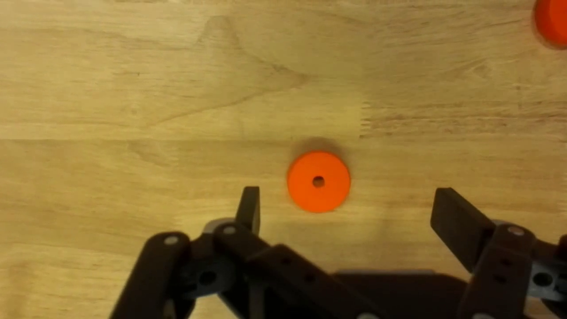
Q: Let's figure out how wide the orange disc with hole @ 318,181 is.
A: 3.6 centimetres.
